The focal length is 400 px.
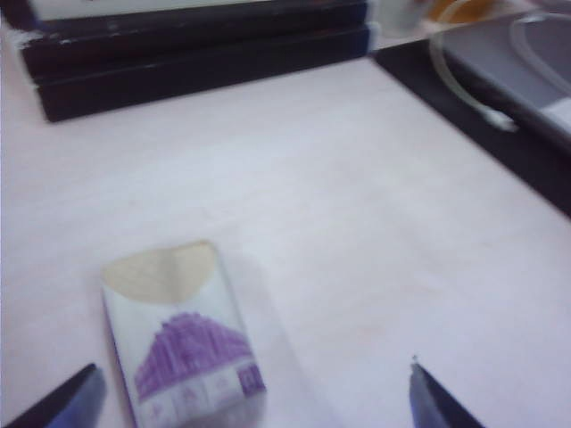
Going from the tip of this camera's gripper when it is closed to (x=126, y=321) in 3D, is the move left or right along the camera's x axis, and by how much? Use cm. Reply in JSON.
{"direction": "left", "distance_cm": 5.8}

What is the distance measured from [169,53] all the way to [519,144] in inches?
11.44

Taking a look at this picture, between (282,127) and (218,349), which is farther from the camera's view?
(282,127)

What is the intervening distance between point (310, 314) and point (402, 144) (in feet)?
0.565

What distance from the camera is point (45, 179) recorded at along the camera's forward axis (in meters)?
0.238

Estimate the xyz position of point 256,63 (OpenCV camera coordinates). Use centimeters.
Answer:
(-3.0, -12.4, 33.1)

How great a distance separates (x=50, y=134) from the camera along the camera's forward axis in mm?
263

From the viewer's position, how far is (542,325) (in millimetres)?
230

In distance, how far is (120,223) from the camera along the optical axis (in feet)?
0.747

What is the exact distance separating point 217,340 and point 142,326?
0.030 metres

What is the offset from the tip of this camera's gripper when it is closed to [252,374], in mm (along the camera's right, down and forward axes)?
(-7, 25, 65)

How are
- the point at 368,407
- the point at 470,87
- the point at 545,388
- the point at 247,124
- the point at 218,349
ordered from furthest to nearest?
the point at 470,87
the point at 247,124
the point at 545,388
the point at 368,407
the point at 218,349

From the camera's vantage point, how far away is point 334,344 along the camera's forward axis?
202 mm

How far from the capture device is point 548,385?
0.678 ft

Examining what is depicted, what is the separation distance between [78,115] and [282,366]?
0.212m

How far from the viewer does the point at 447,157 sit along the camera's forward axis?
1.050 ft

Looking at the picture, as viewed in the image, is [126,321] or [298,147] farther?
[298,147]

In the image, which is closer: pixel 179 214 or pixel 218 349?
pixel 218 349

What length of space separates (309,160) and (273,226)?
69mm

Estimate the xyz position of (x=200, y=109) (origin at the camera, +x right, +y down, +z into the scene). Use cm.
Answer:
(-7.0, -8.0, 30.5)

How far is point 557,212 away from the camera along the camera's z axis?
0.982 ft

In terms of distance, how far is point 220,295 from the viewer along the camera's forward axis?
0.178m

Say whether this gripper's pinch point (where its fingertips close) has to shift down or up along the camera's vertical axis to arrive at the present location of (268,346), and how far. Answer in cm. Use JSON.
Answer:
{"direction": "down", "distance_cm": 2.5}

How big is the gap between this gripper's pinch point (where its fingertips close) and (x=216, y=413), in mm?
69

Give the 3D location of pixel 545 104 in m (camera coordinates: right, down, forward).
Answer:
(0.220, -0.096, 0.354)

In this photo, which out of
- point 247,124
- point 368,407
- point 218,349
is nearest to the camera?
point 218,349

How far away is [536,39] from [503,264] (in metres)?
0.316
